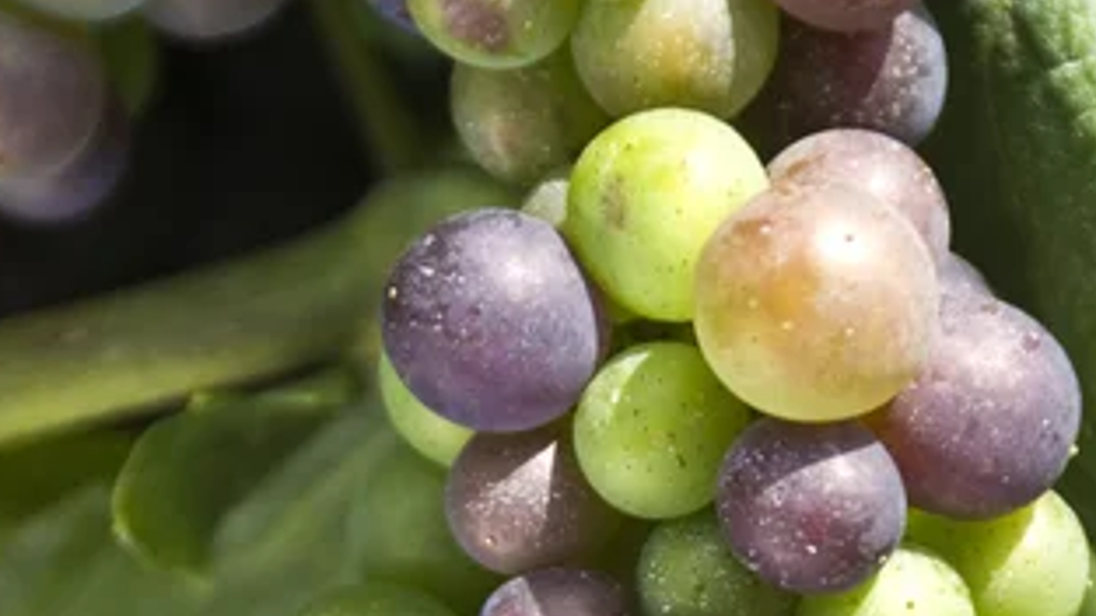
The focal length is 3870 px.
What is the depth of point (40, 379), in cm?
28.6
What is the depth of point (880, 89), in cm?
24.0
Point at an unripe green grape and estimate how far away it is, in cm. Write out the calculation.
Location: (656, 204)
Edges: (614, 295), (702, 113)
Size in pixels = √((702 − 614)² + (295 − 113)²) = 202 px
Actual size ≈ 1.2 cm
Depth = focal length × actual size / size in pixels = 3870 × 1.2 / 202 = 23.0 cm
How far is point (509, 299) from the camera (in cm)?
23.0
